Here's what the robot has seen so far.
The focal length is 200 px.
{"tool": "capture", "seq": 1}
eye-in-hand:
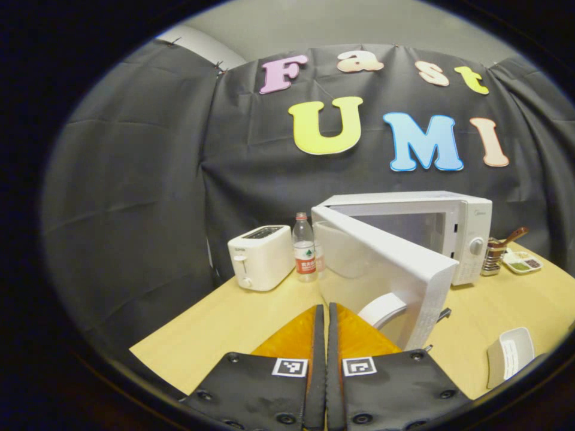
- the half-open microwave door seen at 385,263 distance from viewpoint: 13.8 centimeters
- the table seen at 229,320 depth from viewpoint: 40.0 centimeters
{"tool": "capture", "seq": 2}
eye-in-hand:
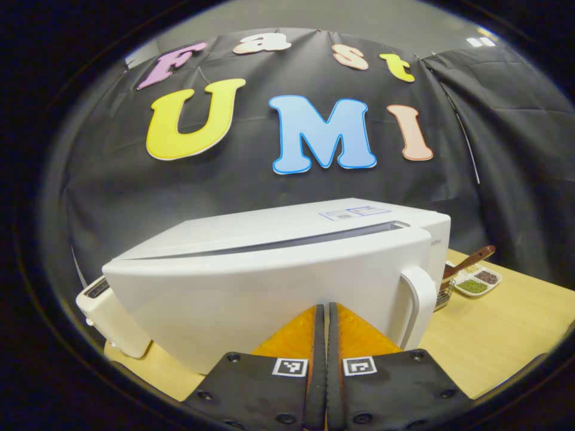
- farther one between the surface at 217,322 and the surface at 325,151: the surface at 325,151
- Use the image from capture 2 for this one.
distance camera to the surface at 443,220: 17.9 centimeters
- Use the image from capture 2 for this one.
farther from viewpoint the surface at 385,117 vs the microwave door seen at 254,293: the surface at 385,117
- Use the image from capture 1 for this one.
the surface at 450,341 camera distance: 17.6 centimeters
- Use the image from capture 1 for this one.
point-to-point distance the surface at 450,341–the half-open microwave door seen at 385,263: 31.3 centimeters
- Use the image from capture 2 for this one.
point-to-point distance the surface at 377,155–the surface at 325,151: 20.7 centimeters
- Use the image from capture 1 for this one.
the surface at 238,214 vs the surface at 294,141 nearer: the surface at 294,141
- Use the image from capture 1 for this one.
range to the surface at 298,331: 9.9 centimeters
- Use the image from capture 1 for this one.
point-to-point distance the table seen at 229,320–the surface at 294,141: 80.3 centimeters
